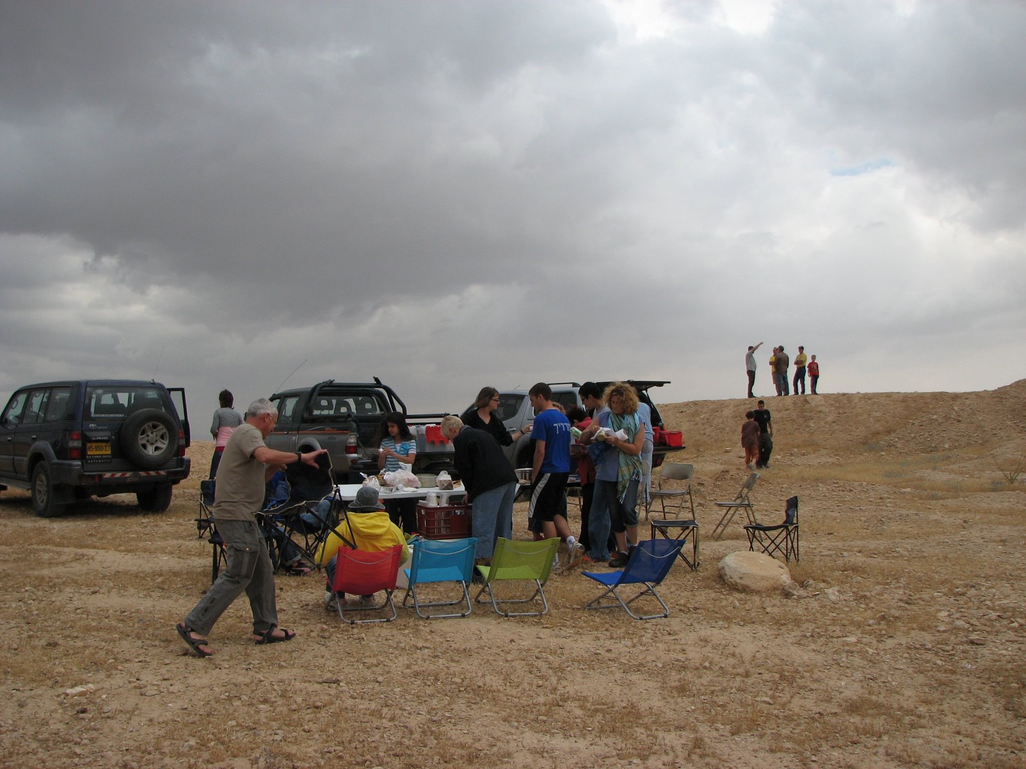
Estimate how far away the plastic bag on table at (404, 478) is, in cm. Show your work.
Edge pixels: (383, 479), (419, 479)
Physical span ≈ 35.3 cm
Apparent span = 419 - 383 = 36 px
Focal length ≈ 830 px
Depth = focal length * physical span / apparent span = 830 * 35.3 / 36 = 813.9 cm
